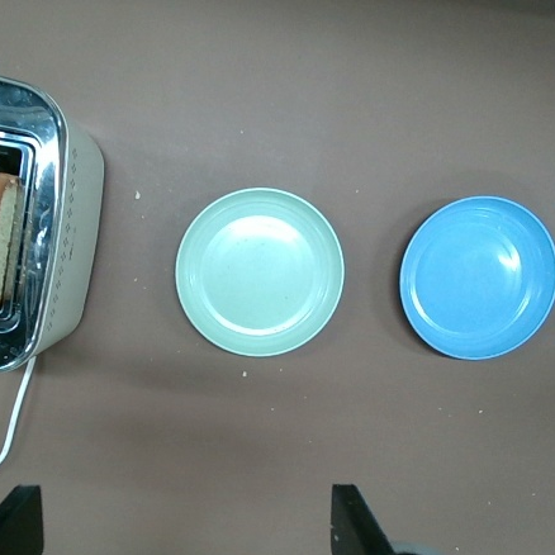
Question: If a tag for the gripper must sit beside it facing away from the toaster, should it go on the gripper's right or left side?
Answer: right

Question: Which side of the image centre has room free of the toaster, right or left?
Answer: right

